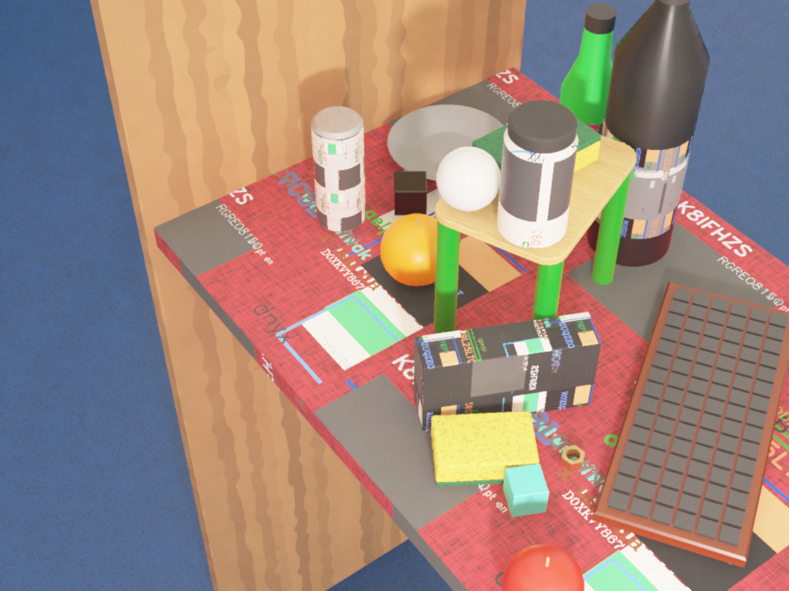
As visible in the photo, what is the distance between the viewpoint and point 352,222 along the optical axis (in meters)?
1.283

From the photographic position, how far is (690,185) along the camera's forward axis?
2768 millimetres

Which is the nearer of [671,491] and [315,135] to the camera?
[671,491]

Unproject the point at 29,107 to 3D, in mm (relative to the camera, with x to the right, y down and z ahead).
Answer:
(-907, -466, 2983)

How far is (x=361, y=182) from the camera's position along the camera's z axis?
1257 millimetres

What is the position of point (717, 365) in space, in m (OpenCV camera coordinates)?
(0.306, 0.067, 1.138)

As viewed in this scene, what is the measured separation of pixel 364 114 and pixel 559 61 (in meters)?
1.828

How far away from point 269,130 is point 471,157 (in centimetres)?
35.1

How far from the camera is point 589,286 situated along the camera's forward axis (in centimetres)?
123.6

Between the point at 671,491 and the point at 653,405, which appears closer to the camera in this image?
the point at 671,491

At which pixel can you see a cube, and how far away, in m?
(410,193), 1.289 m

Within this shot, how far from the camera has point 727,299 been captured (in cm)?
120.3

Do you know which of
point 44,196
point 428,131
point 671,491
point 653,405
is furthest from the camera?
point 44,196

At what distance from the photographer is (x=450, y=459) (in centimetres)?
104.5

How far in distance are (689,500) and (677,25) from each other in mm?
420

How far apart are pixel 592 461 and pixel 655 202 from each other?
11.01 inches

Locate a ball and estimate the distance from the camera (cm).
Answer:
(468, 179), 103.5 cm

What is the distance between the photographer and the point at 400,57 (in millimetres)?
1375

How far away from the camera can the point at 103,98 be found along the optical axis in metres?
3.009
